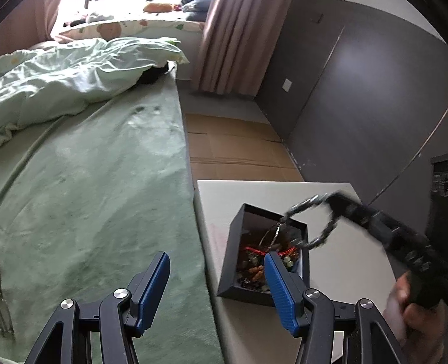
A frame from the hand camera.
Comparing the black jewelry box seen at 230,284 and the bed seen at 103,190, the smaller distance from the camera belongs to the black jewelry box.
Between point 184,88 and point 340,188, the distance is 153.7 centimetres.
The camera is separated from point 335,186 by 44.8 centimetres.
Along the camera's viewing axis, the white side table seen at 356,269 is 30.1 centimetres out.
